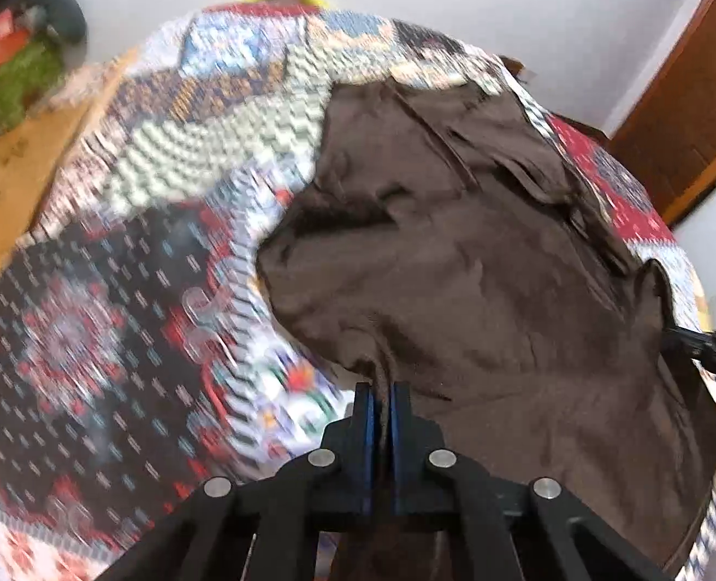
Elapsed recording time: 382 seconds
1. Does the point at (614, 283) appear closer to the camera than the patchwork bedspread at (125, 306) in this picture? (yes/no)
No.
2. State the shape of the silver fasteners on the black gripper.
Round
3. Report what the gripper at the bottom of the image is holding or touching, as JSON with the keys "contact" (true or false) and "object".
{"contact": true, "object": "dark brown fabric"}
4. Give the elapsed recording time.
382 seconds
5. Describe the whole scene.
A dark brown piece of clothing is spread out over a colorful patchwork cover with many different printed patterns. A black gripper reaches in from the bottom, and another dark gripper or tool is partly visible at the right edge. A pale wall and a brown wooden surface are seen in the background.
